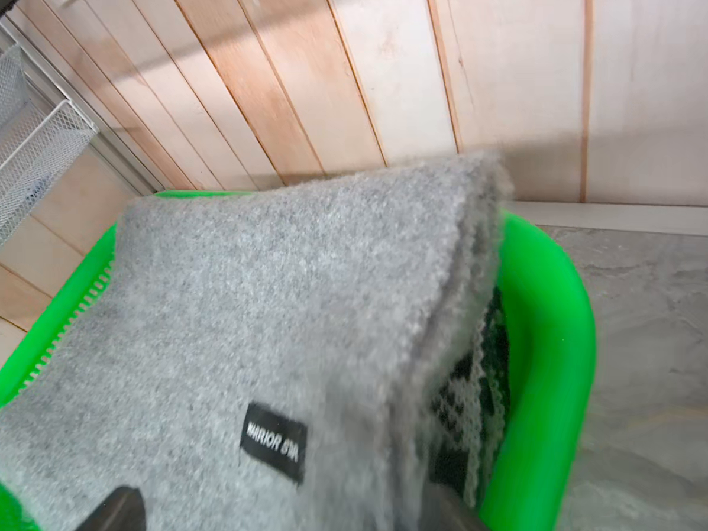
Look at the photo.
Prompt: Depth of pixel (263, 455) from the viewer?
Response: Around 14.5 centimeters.

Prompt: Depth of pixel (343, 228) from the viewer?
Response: Around 16.9 centimeters.

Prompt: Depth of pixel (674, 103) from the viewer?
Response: Around 25.2 centimeters.

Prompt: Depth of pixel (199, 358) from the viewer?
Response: Around 19.7 centimeters.

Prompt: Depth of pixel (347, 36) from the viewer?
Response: Around 30.0 centimeters.

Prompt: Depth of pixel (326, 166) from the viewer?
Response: Around 41.8 centimeters.

